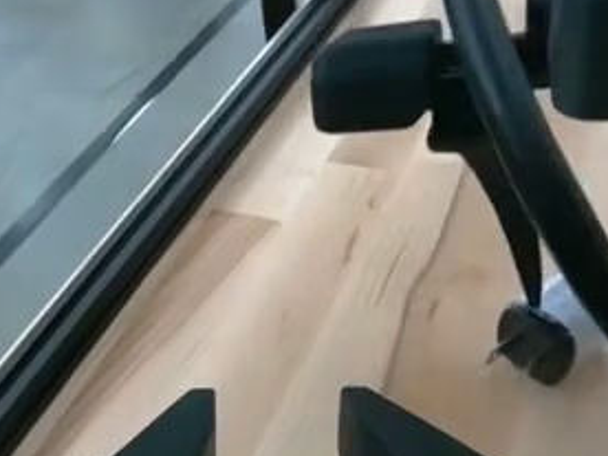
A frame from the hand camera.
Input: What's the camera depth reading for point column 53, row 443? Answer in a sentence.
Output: It's about 27.8 cm away.
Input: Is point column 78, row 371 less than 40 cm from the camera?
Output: yes
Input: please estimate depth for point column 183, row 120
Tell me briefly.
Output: Somewhere near 205.5 cm.
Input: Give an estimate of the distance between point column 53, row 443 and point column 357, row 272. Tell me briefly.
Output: Approximately 15.5 cm.
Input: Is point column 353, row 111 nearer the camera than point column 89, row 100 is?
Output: yes
